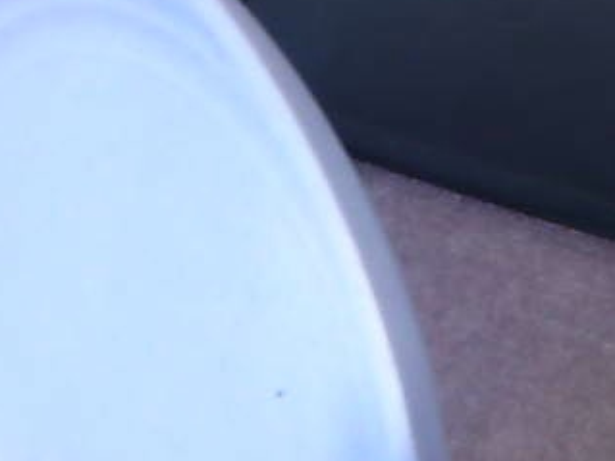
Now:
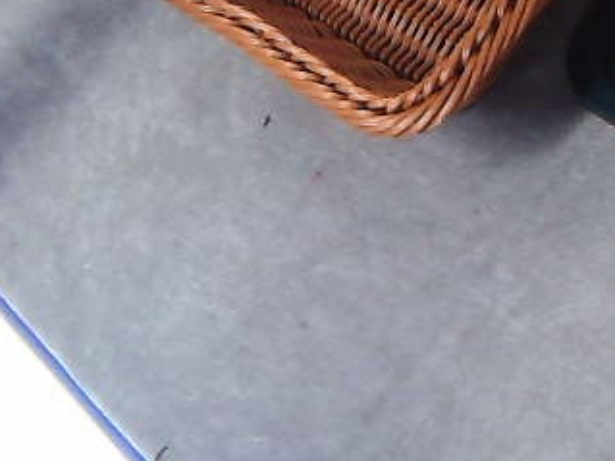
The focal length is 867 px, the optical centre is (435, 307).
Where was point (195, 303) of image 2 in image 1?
out of view
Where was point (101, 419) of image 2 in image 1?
out of view
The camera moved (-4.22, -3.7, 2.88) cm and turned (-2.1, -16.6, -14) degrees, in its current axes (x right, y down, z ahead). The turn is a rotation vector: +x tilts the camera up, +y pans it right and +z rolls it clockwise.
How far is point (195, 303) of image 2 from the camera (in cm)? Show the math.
Same point in image 1: out of view, so can't triangulate
Depth by eye ≈ 39.4 cm
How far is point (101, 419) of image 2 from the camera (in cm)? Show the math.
Same point in image 1: out of view, so can't triangulate
Depth by eye ≈ 39.6 cm
